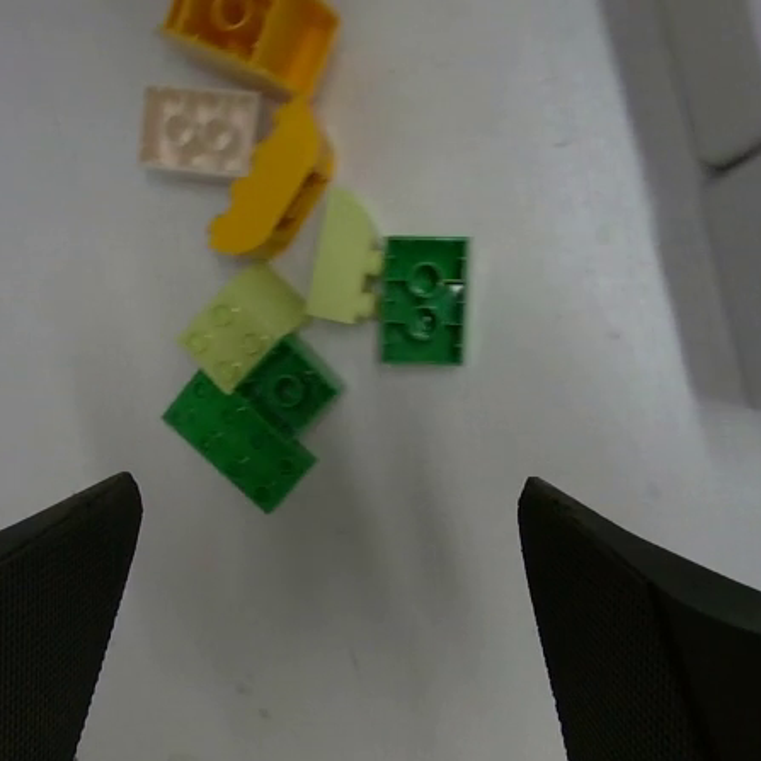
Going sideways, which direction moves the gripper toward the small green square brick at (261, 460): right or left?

Left.

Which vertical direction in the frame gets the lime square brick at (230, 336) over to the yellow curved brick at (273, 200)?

Up.

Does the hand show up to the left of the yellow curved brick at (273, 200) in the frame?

Nope.

